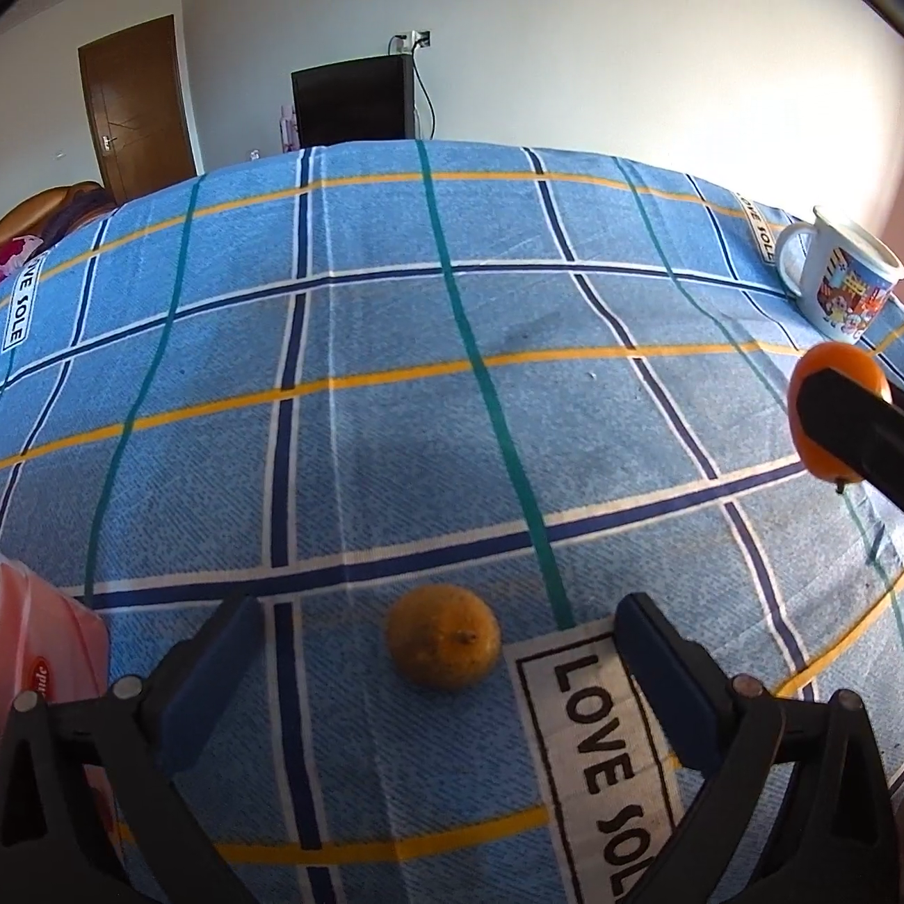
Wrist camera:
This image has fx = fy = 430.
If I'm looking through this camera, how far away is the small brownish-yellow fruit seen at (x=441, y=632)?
Approx. 90mm.

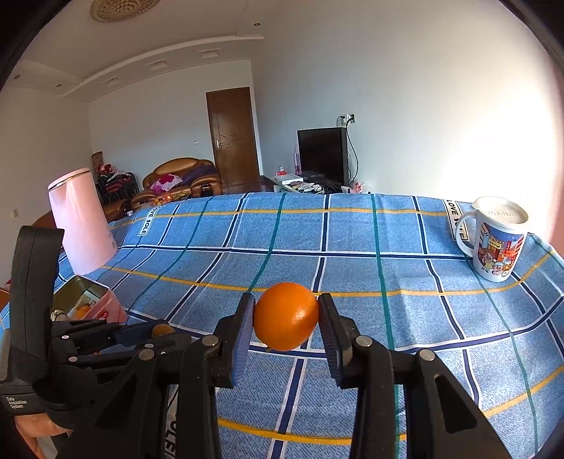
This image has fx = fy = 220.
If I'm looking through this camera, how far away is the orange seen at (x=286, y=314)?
Approx. 105mm.

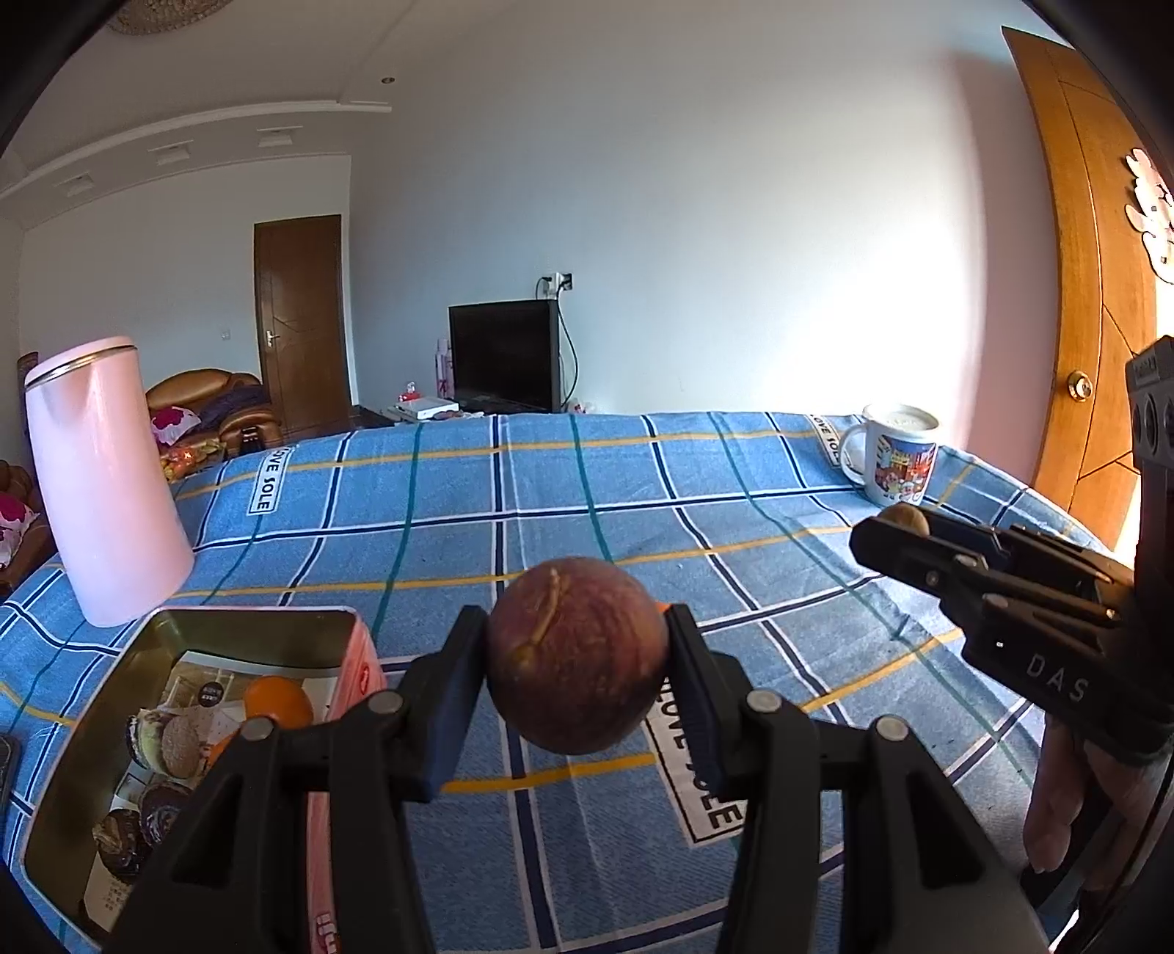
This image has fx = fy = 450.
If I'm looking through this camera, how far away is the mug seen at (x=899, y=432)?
Approx. 354mm.

